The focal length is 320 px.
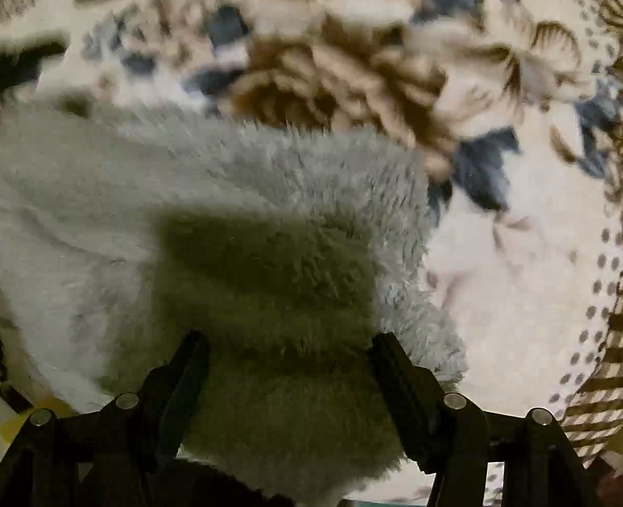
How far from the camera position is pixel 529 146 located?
82mm

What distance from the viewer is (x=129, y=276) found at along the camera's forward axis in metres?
0.110

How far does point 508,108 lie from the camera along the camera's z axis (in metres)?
0.081

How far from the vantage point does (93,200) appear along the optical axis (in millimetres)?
108

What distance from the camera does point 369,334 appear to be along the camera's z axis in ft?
0.332

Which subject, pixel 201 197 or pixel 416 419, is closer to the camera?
pixel 416 419

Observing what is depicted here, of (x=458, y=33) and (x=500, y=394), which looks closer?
(x=458, y=33)

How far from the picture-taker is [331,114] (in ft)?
0.312

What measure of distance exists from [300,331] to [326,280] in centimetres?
1.8

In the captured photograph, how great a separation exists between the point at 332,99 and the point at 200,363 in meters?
0.094

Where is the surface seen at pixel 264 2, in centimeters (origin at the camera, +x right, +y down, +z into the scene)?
(-1.5, -9.0, 8.7)

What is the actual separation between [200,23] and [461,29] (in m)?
0.093

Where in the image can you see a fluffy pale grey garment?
(188,225)

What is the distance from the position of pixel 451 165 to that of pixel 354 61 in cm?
4.4

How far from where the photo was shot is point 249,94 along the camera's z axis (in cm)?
9.7

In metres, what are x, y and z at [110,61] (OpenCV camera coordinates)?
(-0.087, -0.086, 0.101)

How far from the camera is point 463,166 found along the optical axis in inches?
3.49
